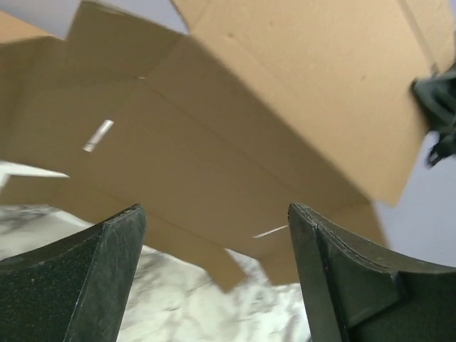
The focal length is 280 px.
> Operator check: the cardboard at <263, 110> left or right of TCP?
To center on the cardboard at <263, 110>, the arm must translate right.
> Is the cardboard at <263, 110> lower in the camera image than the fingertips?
No.
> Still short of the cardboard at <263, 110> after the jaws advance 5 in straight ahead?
no
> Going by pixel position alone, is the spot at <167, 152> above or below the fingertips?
In the photo, the spot at <167, 152> is above the fingertips.
